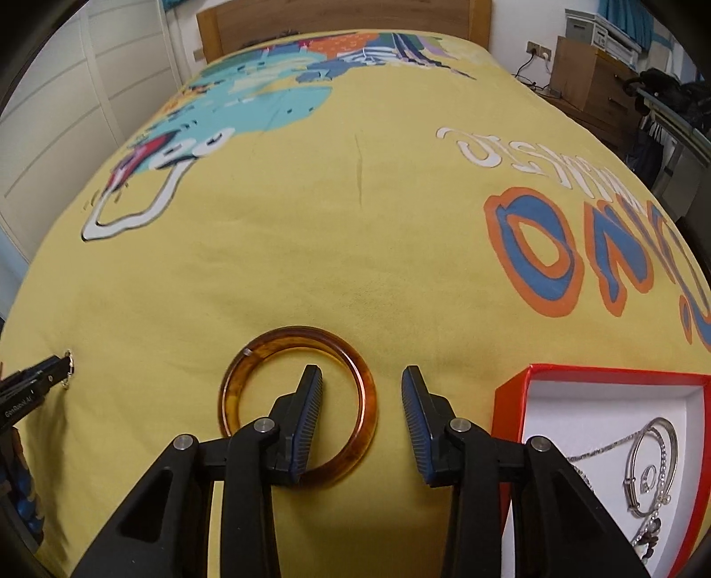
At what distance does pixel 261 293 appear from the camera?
5.79 inches

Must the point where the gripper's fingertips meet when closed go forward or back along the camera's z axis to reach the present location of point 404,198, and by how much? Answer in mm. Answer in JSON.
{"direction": "forward", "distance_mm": 53}

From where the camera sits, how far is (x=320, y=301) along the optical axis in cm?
14.2

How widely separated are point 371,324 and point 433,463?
0.261 ft

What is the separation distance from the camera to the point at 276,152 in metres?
0.237

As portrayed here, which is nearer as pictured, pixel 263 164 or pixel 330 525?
pixel 330 525

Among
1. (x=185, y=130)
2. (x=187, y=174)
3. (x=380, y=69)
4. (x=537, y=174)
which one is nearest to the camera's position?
(x=537, y=174)

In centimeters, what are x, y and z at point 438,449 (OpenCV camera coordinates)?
(2.2, 4.1, 6.8)

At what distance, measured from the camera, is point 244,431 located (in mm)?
70

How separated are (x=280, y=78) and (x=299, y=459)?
0.804 m

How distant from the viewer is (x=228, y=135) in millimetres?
282

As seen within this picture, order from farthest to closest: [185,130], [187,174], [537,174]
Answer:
1. [185,130]
2. [187,174]
3. [537,174]

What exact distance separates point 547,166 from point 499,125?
11.8cm

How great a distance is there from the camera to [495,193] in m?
0.186

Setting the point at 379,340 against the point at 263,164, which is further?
the point at 263,164

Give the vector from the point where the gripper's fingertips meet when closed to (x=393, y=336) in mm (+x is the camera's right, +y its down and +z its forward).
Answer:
(14, -21, 1)

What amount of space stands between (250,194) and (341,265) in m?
0.114

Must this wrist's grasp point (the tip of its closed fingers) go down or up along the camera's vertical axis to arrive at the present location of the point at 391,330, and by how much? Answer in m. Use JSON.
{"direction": "up", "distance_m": 0.024}

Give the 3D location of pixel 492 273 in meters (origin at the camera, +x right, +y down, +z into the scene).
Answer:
(0.076, -0.017, 0.146)

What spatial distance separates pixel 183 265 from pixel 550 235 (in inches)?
10.51

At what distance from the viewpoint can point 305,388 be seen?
0.325 feet

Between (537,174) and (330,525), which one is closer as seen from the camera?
(330,525)

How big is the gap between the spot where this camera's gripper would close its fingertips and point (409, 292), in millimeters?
50

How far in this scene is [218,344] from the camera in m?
0.134

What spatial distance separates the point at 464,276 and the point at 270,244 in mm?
119

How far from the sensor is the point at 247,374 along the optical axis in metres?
0.124

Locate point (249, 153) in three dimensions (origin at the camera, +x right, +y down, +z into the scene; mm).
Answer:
(-118, -158, 241)
